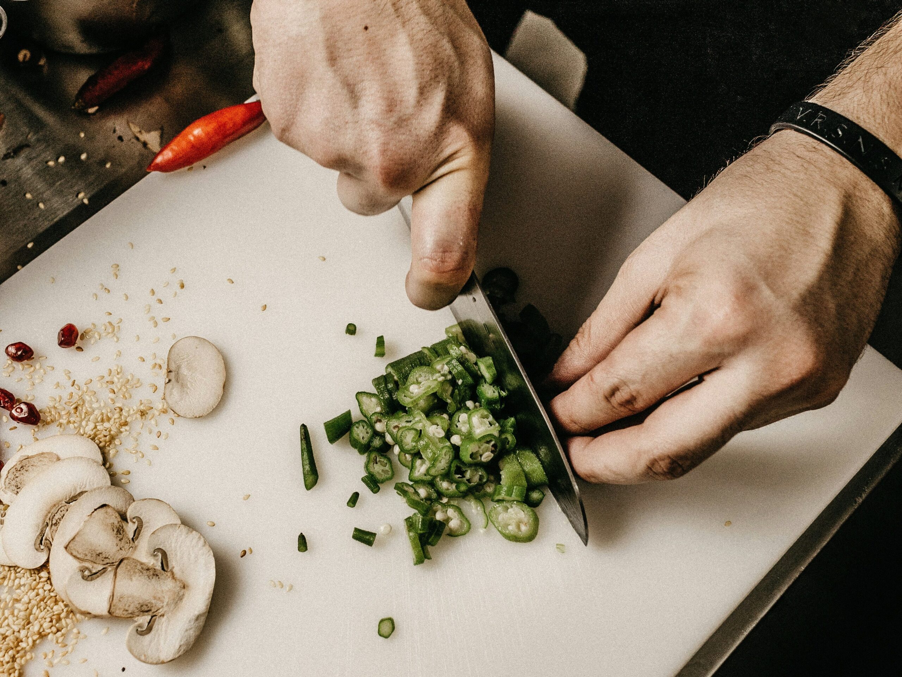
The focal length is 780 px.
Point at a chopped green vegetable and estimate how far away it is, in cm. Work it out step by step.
Position in the image: (308, 459)
Edges: (303, 423), (311, 488)
Size in the image = sqrt((311 - 303)**2 + (488 - 423)**2) = 65 px
Real size ~ 2.8 cm
Distance from the camera = focal length * real size / size in the image = 780 * 2.8 / 65 = 33.6 cm
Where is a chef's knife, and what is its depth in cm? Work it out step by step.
Position in the image: (517, 394)
Edges: (403, 202), (587, 541)
Size in the image = sqrt((587 - 403)**2 + (541 - 202)**2) = 386 px
Real size ~ 15.2 cm
Distance from the camera = focal length * real size / size in the image = 780 * 15.2 / 386 = 30.7 cm
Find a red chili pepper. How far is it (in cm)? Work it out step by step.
Position in the image: (208, 136)
Edges: (147, 169), (261, 108)
Size in the image = sqrt((261 - 147)**2 + (169 - 108)**2) = 129 px
Real size ~ 5.9 cm
Distance from the camera = focal length * real size / size in the image = 780 * 5.9 / 129 = 35.7 cm
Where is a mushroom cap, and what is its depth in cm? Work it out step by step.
Position in the image: (190, 604)
Edges: (160, 662), (194, 531)
Size in the image = sqrt((194 - 160)**2 + (662 - 531)**2) = 135 px
Real size ~ 5.3 cm
Distance from the camera = focal length * real size / size in the image = 780 * 5.3 / 135 = 30.6 cm
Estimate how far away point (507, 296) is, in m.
0.349
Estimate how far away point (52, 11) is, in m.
0.348
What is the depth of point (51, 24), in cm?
35.8
